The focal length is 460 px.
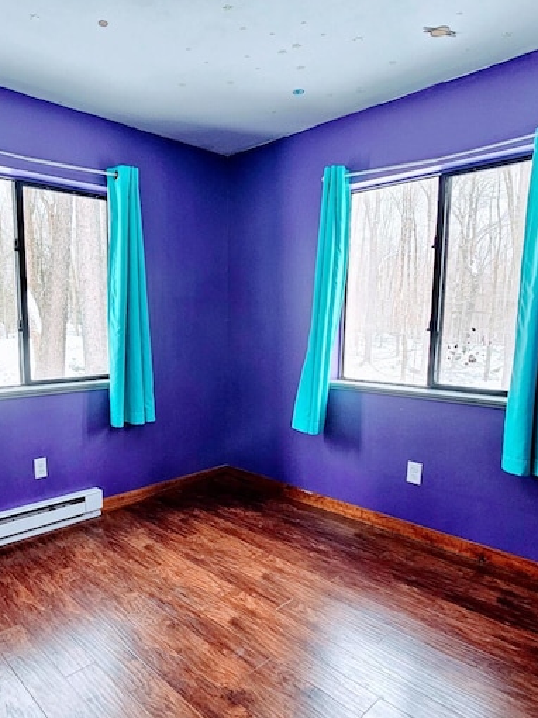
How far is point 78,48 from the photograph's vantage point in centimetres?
199

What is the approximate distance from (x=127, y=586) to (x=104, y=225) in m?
2.07

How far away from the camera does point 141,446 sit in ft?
9.95

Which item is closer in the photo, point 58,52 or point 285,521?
point 58,52

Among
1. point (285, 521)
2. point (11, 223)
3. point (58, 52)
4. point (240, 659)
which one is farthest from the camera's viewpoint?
point (285, 521)

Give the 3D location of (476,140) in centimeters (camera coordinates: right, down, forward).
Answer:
(100, -108, 249)

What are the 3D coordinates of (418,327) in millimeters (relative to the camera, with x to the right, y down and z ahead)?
(822, -172, 2782)

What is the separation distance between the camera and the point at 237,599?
199cm

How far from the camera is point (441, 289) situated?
8.83ft

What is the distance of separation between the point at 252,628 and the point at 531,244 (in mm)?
2052

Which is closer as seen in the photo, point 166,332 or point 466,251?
point 466,251

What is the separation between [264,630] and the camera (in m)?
1.81

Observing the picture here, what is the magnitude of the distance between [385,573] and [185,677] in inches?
45.6

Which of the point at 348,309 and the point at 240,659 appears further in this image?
the point at 348,309

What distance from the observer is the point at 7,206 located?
238 centimetres

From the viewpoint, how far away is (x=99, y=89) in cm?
238

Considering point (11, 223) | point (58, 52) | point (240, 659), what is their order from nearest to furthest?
point (240, 659), point (58, 52), point (11, 223)

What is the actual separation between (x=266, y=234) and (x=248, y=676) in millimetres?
2665

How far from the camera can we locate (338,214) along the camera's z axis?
2.83m

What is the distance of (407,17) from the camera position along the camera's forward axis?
6.49 feet

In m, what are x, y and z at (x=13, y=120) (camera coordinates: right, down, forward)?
(-1.37, -1.26, 2.33)

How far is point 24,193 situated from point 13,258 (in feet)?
1.21

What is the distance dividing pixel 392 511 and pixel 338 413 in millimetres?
650
